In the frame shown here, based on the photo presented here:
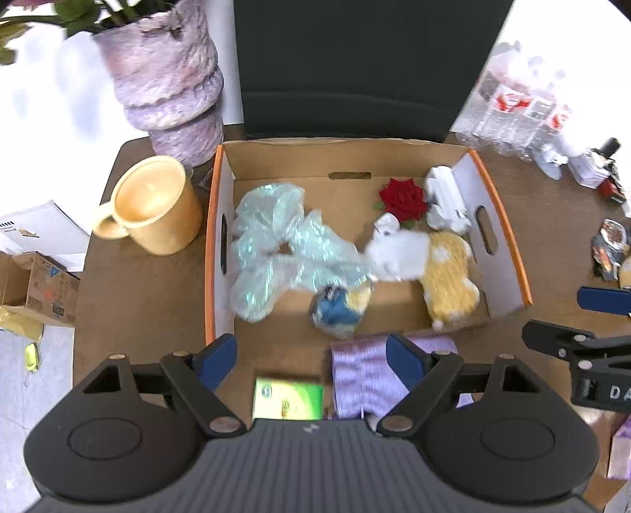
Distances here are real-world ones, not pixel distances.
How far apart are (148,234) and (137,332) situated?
0.114 metres

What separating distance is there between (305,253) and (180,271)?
15.1 centimetres

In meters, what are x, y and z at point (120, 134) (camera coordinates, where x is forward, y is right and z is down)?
(0.405, -0.341, -0.234)

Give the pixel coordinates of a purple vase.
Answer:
(170,79)

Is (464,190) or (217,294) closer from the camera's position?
(217,294)

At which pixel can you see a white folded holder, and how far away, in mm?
[448, 197], 344 mm

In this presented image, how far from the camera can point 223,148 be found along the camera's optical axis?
0.987 feet

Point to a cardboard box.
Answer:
[501, 233]

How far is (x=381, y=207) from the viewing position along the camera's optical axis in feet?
1.192

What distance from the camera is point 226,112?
0.387m

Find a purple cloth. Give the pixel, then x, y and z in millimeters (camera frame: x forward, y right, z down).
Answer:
[363,375], at (270, 49, 106)

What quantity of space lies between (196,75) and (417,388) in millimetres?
329

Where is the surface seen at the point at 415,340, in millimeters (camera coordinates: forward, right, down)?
(292, 108, 78)

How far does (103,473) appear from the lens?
35 mm

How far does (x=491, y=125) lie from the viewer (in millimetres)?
396

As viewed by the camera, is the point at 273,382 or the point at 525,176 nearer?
the point at 273,382

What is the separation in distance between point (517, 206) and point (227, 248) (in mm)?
442

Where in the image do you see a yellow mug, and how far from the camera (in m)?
[152,205], 0.322 m

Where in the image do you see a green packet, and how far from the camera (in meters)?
(288, 399), 0.260 meters

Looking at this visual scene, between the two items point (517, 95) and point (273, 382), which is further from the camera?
point (517, 95)

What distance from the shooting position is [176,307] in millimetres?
304

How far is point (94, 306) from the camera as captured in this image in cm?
29.6

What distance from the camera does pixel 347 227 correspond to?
0.349m
